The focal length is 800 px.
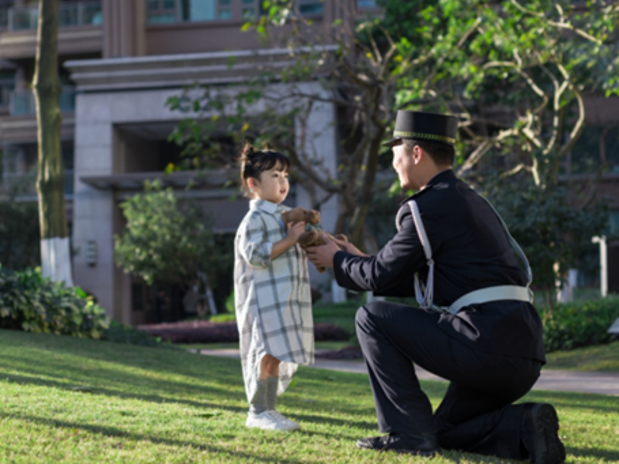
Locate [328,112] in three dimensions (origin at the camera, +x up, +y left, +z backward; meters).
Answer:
(3.89, -0.61, -26.08)

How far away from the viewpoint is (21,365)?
7.17 m

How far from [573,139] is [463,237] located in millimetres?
13412

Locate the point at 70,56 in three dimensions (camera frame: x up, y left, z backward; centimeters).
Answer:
(685, 935, -3092)

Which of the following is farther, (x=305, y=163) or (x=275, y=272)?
(x=305, y=163)

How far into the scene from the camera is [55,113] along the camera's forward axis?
41.4 feet

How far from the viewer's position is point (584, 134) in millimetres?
27494

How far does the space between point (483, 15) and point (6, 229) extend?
18470 mm

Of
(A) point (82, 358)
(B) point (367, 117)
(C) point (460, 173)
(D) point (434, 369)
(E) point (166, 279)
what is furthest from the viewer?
(E) point (166, 279)

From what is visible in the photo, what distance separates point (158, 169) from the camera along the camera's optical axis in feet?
103

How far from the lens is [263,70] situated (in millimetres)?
15341

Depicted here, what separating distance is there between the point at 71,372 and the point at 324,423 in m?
3.25

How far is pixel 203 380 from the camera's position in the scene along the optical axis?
8.02 m

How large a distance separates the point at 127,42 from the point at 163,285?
8961mm

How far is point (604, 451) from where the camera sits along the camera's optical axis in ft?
14.7

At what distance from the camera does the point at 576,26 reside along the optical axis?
49.5ft

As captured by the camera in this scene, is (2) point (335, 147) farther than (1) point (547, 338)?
Yes

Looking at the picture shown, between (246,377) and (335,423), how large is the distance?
704 millimetres

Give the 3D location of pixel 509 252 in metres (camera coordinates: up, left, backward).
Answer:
(-0.10, -0.99, -4.03)

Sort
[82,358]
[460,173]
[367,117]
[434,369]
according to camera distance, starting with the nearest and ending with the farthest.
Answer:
[434,369]
[82,358]
[367,117]
[460,173]

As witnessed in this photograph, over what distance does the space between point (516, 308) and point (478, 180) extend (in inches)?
533

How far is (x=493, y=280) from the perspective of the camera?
3.95 m

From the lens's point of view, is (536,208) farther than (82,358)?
Yes
